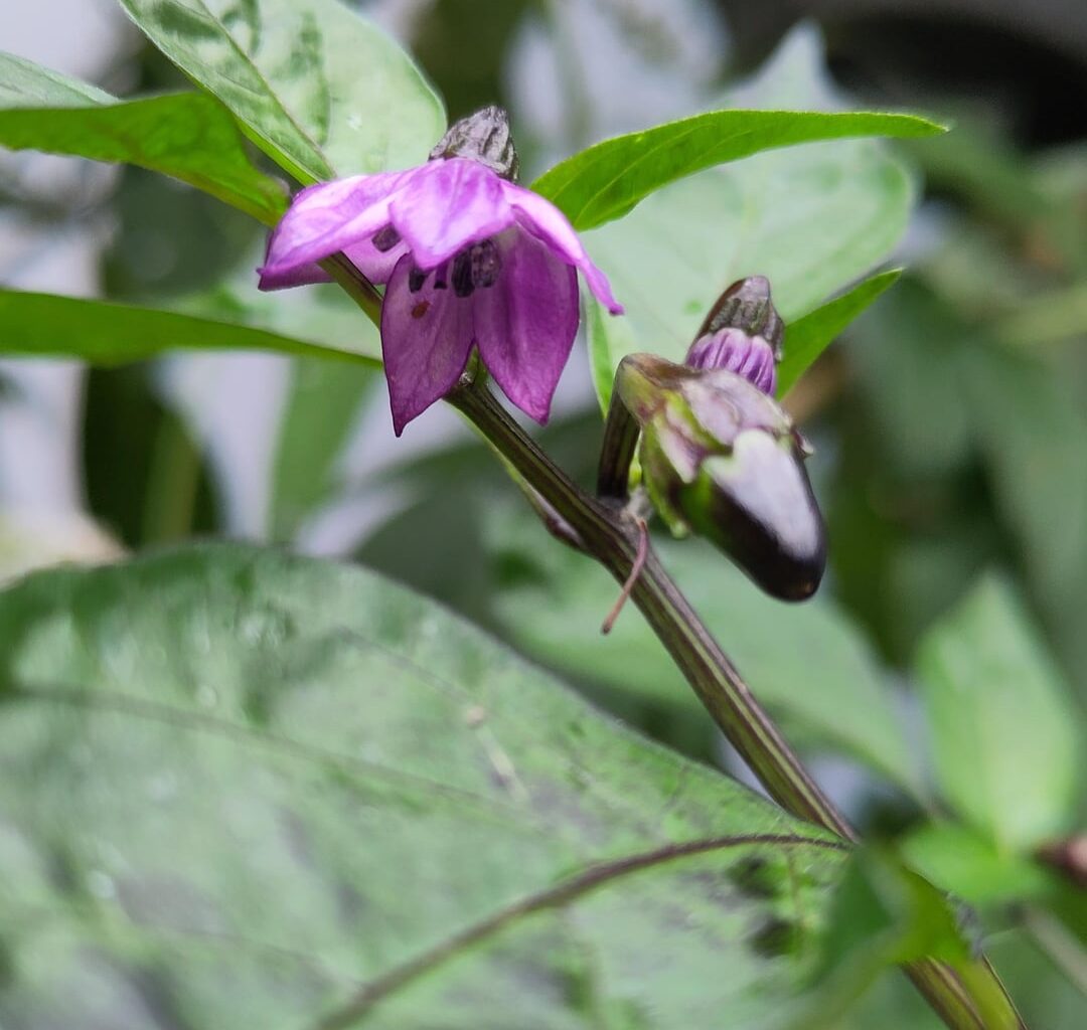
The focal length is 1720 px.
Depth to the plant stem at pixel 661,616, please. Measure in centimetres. 8.3 centimetres.
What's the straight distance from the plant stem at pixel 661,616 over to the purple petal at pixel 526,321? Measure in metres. The distance is about 0.019 metres.
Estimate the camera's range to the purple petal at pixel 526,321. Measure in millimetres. It's 92 millimetres away.
